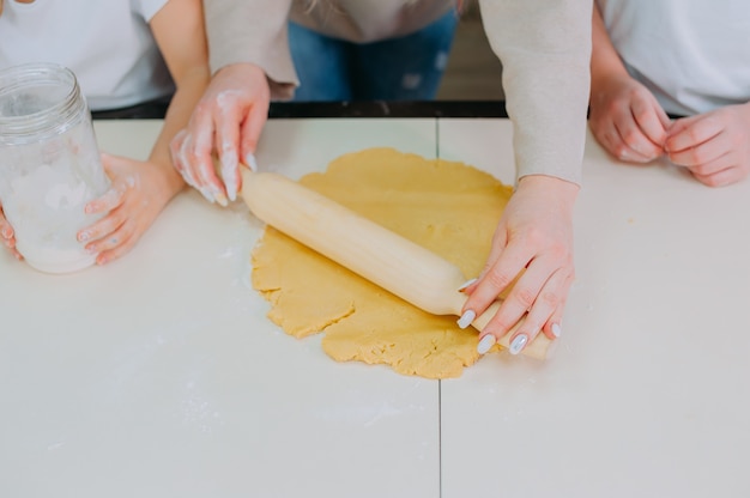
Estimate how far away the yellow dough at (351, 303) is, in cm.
97.1
